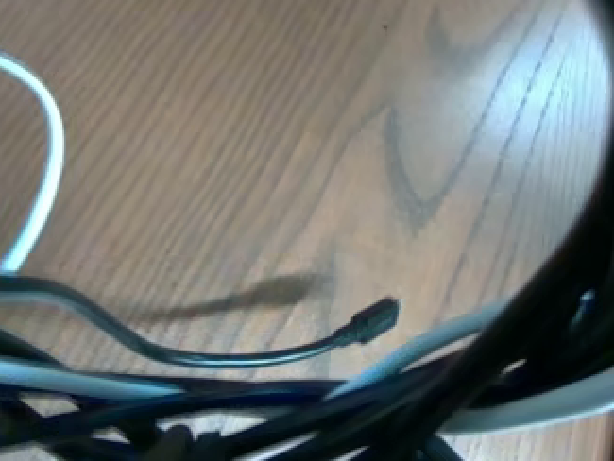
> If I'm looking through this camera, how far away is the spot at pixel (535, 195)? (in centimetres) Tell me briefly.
The camera sees the spot at pixel (535, 195) at a depth of 34.1 cm.
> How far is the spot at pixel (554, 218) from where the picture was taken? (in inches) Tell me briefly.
The spot at pixel (554, 218) lies at roughly 13.6 in from the camera.
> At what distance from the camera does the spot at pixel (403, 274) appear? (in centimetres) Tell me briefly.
The range from the camera to the spot at pixel (403, 274) is 27.9 cm.
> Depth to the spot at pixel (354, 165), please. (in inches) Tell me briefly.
Along the camera's viewing axis, the spot at pixel (354, 165) is 11.1 in out.
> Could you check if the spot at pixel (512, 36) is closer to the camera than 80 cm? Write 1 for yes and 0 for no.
1
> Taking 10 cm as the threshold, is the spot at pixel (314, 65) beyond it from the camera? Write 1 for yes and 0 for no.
1
